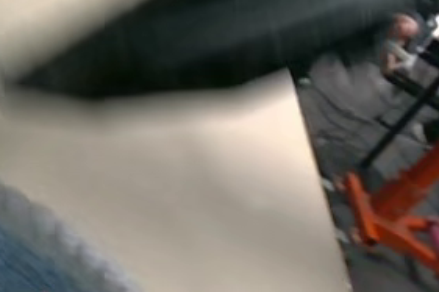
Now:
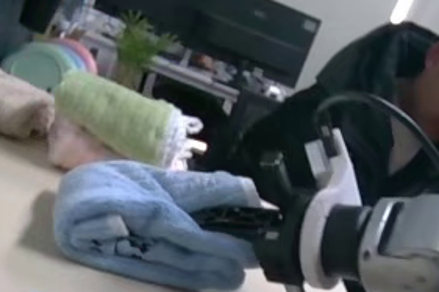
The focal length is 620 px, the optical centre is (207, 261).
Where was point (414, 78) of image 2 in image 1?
out of view
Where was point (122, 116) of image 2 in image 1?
out of view
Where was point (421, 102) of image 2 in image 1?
out of view
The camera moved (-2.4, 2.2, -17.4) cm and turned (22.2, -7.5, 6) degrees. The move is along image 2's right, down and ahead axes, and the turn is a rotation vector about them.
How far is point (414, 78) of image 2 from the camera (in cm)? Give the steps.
Match in image 1: out of view, so can't triangulate
Estimated depth ≈ 110.5 cm
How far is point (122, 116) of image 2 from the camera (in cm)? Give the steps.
Match in image 1: out of view, so can't triangulate
Estimated depth ≈ 55.8 cm
